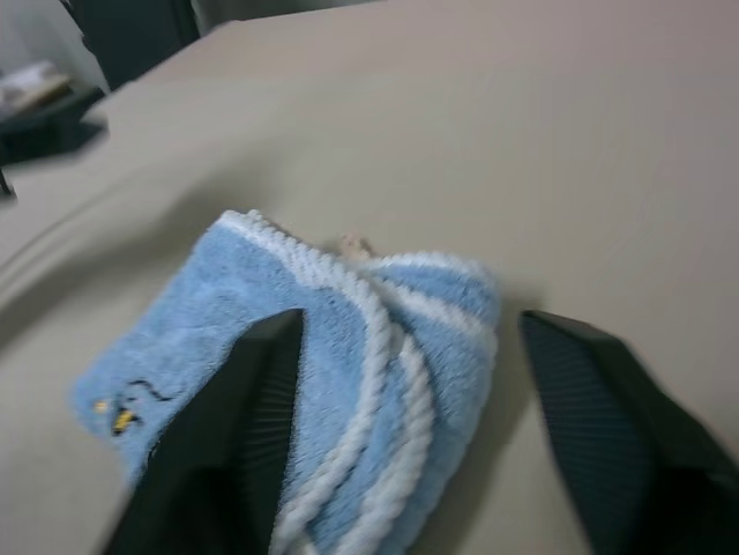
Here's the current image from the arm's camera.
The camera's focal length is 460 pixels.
What's the z-distance of the point at (223, 229) from the camera? No need to be exact.
=> 0.20 meters from the camera.
What's the z-distance of the point at (76, 467) from the camera? No need to be exact.
=> 0.19 meters from the camera.
What's the z-distance of the point at (27, 330) from the camera? No need to be exact.
=> 0.27 meters from the camera.
What's the z-distance of the point at (403, 398) from the camera? No need to be exact.
=> 0.13 meters from the camera.
